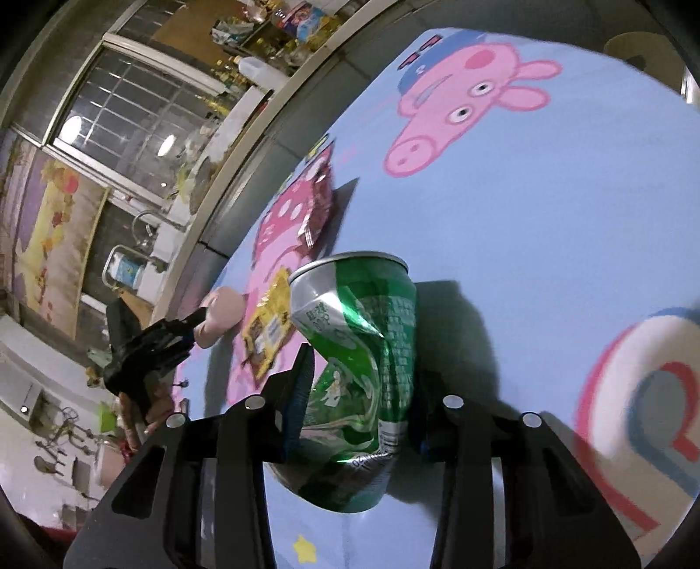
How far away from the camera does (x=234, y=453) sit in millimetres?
59

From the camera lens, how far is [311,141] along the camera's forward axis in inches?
29.13

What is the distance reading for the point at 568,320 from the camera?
0.073m

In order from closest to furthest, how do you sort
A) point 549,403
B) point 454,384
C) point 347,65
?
point 549,403 → point 454,384 → point 347,65

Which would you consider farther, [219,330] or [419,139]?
[219,330]

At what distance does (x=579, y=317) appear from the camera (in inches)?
2.75

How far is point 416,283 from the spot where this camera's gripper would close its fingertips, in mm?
50

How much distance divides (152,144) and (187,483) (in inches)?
64.66

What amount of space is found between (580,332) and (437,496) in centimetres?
8.3

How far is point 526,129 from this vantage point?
10.6cm

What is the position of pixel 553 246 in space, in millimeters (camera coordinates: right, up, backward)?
(79, 17, -85)

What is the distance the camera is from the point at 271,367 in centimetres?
21.5

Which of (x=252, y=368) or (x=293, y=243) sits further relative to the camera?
(x=293, y=243)

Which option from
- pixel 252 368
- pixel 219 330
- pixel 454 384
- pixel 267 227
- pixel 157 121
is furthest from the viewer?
pixel 157 121

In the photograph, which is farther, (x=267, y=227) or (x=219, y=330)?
(x=267, y=227)

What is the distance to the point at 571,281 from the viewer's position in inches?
2.97

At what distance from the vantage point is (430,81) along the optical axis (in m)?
0.196

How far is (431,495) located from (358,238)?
0.534 ft

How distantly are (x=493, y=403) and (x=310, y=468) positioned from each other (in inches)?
2.77

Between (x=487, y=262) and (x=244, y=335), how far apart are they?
10.35 inches

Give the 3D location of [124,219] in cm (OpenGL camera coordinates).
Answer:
(-122.4, 37.3, -103.8)

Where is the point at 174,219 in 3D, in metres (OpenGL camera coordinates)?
(-0.843, 0.328, -1.063)

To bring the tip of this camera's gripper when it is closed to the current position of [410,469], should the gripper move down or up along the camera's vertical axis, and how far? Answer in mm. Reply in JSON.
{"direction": "down", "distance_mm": 42}

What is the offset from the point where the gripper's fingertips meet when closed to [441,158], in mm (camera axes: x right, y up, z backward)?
(56, 119, -23)

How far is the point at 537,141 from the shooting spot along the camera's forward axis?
9.9cm

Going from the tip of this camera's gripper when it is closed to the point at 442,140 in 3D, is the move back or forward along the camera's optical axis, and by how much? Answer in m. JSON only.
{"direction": "forward", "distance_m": 0.027}

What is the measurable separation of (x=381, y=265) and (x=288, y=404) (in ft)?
0.194
